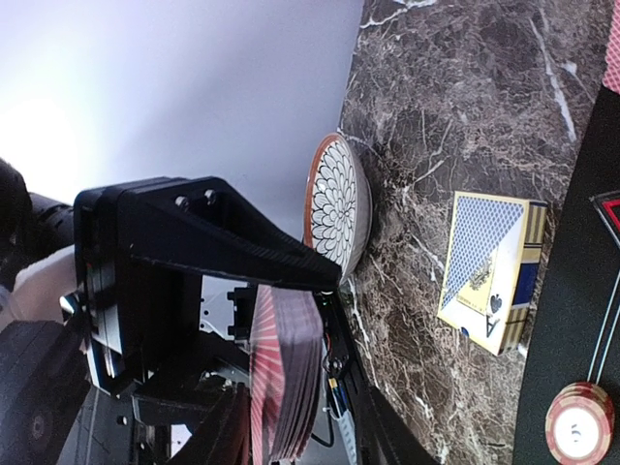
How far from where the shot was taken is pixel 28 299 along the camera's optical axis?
8.7 centimetres

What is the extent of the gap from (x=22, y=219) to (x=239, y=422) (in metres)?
0.149

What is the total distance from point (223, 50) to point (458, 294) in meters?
0.446

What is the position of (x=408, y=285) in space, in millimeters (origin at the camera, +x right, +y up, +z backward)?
(100, -49, -296)

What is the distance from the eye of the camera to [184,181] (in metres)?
0.132

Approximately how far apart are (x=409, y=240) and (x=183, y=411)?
241 millimetres

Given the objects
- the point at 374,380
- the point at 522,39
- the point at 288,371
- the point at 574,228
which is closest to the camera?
the point at 288,371

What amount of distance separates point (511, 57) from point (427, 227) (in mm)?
154

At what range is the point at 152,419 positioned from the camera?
12.6 cm

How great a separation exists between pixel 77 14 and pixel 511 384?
25.68 inches

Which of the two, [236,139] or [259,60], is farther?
[236,139]

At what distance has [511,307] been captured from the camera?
0.510ft

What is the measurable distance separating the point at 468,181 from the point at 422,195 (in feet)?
0.199

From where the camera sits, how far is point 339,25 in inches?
17.12

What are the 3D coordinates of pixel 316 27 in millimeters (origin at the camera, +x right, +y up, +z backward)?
(23, 308, -433)

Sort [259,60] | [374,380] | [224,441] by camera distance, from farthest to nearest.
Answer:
1. [259,60]
2. [374,380]
3. [224,441]

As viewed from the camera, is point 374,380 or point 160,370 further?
point 374,380

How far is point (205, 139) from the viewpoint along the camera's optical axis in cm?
51.0

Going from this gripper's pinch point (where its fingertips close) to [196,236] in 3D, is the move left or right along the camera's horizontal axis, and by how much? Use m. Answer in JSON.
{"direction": "left", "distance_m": 0.035}

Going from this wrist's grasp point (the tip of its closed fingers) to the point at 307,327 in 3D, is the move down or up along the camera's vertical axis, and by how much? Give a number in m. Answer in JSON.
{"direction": "up", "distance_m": 0.025}

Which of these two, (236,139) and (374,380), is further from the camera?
(236,139)

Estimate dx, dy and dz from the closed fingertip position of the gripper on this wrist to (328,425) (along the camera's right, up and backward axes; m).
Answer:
(0.043, -0.245, -0.358)

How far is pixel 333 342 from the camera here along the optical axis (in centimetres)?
44.9

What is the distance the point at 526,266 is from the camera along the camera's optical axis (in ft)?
0.500

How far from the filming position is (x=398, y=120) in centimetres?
31.5

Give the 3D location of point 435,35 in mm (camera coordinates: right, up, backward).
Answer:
(120, 176, -243)

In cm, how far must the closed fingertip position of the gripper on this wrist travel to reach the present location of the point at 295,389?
0.7
